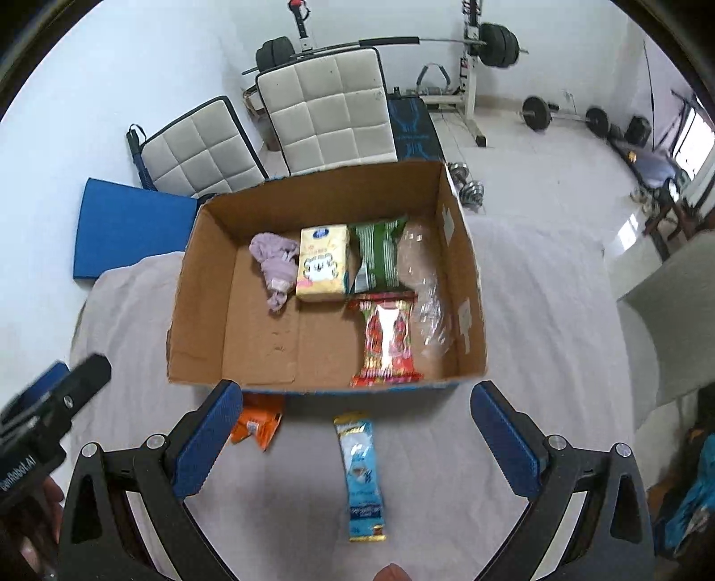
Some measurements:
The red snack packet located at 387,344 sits 29.9 cm from the camera.
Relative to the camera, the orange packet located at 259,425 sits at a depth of 27.7 cm.
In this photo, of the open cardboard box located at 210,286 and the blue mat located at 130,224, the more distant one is the blue mat.
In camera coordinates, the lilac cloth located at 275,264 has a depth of 34.6 cm.
